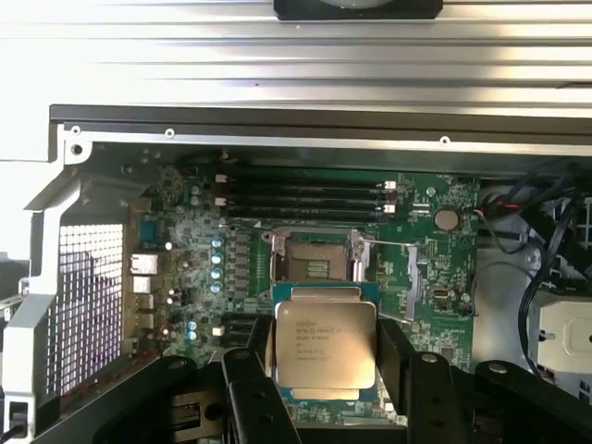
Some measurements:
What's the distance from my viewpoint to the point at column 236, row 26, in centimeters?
Somewhere near 35 centimeters.
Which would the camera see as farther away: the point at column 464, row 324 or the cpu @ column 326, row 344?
The point at column 464, row 324 is the farther one.
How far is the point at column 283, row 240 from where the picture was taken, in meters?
The depth is 0.33 meters.
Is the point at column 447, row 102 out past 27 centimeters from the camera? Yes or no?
yes
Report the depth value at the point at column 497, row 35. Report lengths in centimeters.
Maybe 33 centimeters.
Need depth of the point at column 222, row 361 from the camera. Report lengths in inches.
Looks like 4 inches.
